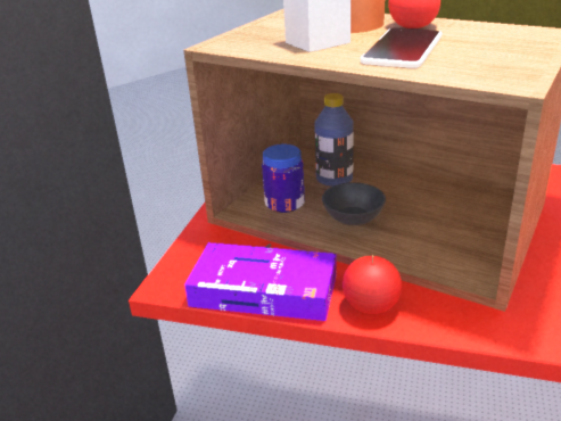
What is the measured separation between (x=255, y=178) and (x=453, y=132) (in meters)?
0.34

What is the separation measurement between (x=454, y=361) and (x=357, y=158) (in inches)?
18.77

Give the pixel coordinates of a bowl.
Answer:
(353, 203)

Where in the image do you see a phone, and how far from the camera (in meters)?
(402, 48), 0.704 meters

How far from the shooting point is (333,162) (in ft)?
3.11

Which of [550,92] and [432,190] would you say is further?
[432,190]

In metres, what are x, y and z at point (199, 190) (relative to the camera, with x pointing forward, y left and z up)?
(2.900, 0.407, 0.102)

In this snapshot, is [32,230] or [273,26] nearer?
[273,26]

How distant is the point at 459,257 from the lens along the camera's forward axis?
782 mm

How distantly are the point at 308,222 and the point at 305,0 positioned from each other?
0.33m

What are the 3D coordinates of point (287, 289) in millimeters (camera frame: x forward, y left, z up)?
(710, -9, -97)

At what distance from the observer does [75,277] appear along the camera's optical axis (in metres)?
1.19

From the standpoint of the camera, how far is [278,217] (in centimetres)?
89.7

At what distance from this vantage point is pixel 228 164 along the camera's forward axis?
0.91m

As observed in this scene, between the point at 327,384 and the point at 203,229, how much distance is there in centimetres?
106.5

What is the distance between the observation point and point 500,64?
0.66m

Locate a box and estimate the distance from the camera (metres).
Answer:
(263,281), 0.726 metres

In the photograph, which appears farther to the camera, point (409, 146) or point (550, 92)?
point (409, 146)

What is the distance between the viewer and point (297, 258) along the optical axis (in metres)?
0.76

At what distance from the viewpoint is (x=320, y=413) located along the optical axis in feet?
5.60
